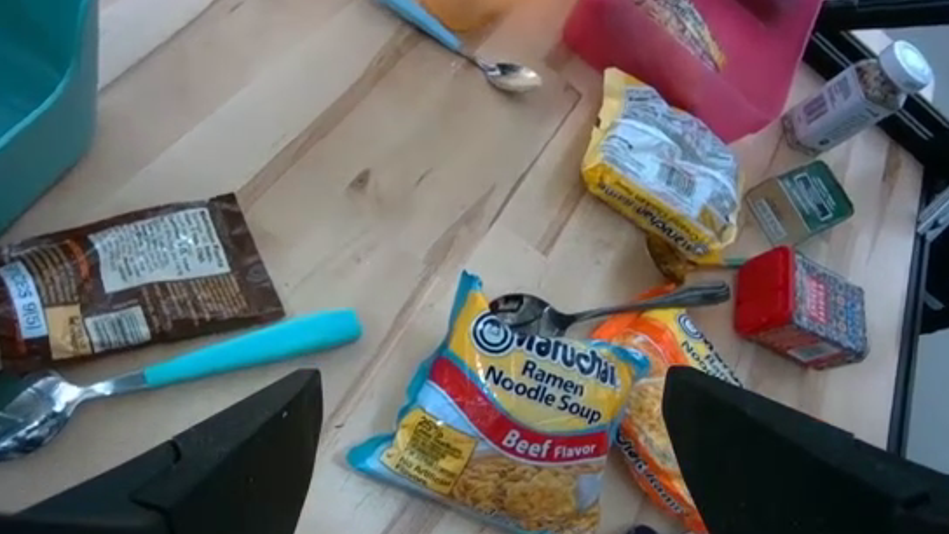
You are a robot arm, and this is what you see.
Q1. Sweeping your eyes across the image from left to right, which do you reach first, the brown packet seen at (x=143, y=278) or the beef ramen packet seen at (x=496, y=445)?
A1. The brown packet.

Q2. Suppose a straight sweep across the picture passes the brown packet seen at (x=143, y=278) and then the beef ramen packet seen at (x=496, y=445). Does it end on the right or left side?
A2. Right.

